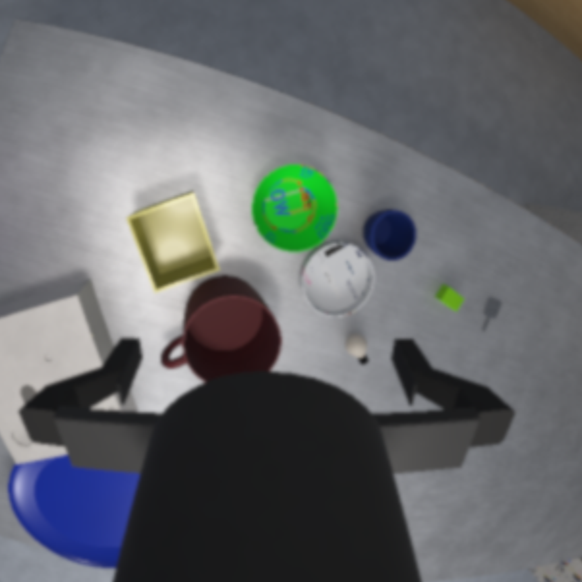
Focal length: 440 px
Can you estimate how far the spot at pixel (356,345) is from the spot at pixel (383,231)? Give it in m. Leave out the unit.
0.135
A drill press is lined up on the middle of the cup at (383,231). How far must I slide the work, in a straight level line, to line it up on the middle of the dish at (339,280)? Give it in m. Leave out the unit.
0.074
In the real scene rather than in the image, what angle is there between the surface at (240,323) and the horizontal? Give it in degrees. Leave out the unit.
0
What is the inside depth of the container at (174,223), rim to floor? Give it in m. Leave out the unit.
0.064
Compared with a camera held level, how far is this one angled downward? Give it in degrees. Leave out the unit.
70
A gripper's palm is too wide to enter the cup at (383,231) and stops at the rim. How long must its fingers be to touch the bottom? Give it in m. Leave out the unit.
0.042
